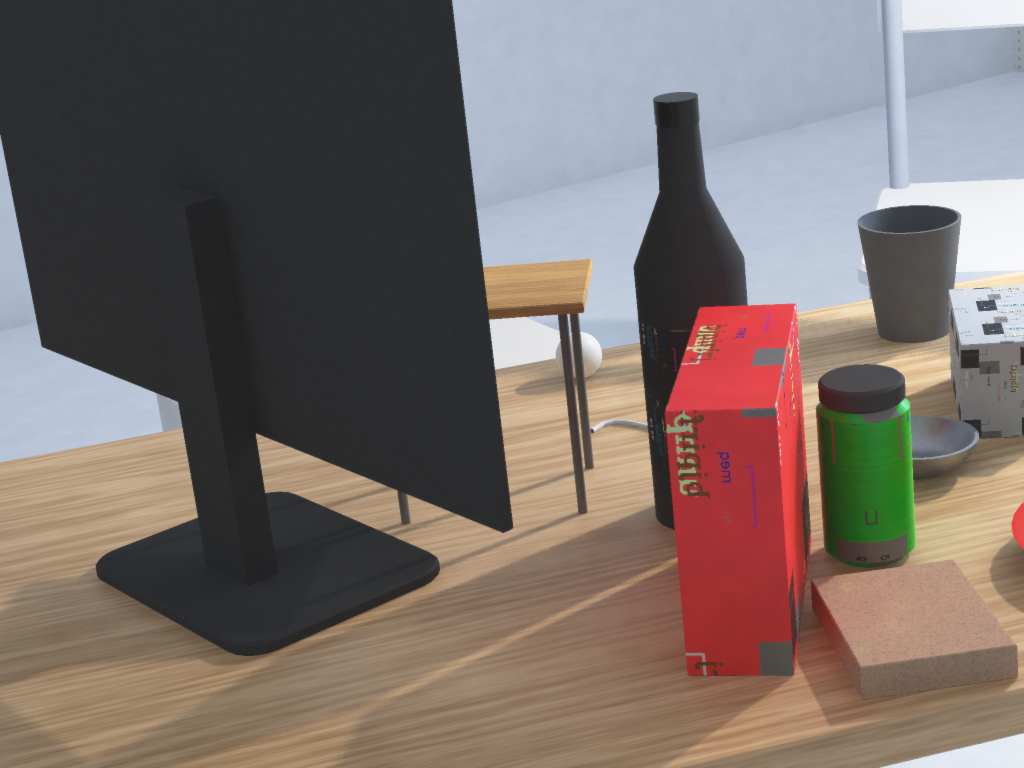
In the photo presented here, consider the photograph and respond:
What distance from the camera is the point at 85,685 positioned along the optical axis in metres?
1.307

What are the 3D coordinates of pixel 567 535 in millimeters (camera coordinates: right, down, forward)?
(39, 107, 1446)

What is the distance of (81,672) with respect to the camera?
1325 millimetres

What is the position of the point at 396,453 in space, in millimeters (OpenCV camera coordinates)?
(-71, 42, 1247)

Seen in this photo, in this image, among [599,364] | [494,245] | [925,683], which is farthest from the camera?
[494,245]

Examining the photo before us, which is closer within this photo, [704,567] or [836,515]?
[704,567]

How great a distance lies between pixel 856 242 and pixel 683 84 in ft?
3.210

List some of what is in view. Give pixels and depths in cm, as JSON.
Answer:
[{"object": "monitor", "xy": [264, 278], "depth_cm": 130.9}, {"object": "jar", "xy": [865, 465], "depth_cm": 131.5}]

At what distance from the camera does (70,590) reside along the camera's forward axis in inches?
57.03

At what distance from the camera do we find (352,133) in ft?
3.871

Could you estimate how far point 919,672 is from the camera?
1180mm

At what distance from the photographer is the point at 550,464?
1.575 meters

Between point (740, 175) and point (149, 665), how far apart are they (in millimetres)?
3763

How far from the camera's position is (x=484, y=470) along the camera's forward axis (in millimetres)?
1177

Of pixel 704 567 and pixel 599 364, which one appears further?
pixel 599 364

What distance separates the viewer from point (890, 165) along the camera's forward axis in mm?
2950

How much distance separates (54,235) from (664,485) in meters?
0.499

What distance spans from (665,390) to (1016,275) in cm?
61.7
